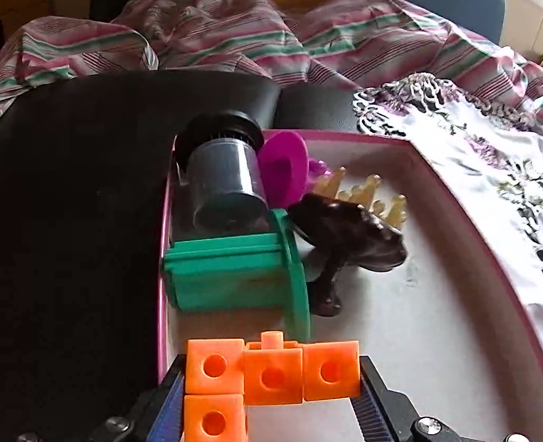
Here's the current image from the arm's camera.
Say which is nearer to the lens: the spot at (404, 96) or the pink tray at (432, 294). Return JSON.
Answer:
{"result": "pink tray at (432, 294)"}
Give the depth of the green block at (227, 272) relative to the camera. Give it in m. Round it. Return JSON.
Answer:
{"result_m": 0.13}
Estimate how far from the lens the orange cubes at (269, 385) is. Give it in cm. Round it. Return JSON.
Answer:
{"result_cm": 9}
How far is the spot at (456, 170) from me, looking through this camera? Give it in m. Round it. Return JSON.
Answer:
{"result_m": 0.30}
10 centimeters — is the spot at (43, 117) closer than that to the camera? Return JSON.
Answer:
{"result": false}
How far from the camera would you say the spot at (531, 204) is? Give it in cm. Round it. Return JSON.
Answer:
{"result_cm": 29}
